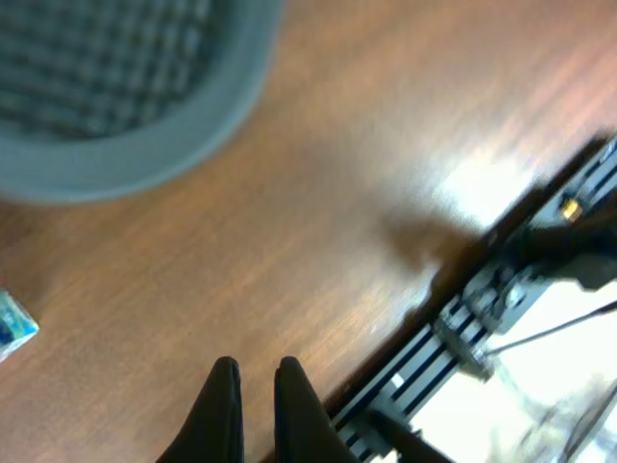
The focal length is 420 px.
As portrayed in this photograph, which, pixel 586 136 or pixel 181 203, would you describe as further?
pixel 586 136

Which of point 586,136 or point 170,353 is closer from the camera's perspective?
point 170,353

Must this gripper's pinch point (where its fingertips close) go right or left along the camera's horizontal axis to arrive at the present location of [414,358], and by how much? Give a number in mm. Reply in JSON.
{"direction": "right", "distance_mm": 116}

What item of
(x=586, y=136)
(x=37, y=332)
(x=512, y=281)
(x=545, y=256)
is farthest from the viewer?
(x=586, y=136)

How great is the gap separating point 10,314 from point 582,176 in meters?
0.614

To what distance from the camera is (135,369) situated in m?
0.380

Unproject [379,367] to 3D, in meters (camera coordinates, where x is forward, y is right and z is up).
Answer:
(0.442, 0.074, -0.142)

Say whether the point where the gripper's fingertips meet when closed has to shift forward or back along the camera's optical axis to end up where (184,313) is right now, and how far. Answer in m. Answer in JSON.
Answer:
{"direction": "forward", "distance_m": 0.302}

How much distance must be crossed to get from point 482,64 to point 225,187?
34.4cm

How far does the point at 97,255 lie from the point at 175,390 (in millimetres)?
148

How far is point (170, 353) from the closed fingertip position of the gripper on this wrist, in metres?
0.331

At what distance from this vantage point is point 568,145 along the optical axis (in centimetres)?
53.7

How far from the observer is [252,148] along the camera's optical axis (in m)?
0.429

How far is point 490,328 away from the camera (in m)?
0.453

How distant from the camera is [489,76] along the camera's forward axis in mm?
515

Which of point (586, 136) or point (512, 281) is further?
point (586, 136)

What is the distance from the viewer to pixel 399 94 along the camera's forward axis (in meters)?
0.481

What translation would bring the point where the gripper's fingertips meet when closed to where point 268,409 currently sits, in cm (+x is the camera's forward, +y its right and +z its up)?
(31.2, -3.2, -14.1)

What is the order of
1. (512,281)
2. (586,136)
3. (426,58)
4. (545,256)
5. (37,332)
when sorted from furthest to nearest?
1. (586,136)
2. (426,58)
3. (512,281)
4. (545,256)
5. (37,332)

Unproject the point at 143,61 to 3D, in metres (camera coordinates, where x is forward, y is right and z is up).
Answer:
(0.382, -0.156, 0.161)

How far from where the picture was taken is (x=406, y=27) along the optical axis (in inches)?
19.34

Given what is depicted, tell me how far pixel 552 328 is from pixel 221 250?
39.1 centimetres

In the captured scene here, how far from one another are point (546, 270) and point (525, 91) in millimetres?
234

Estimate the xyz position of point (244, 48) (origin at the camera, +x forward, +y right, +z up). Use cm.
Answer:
(34.0, -5.3, 15.1)

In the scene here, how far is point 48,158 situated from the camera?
0.474ft

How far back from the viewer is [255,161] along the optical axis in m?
0.428

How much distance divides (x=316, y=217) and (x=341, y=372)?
0.162 m
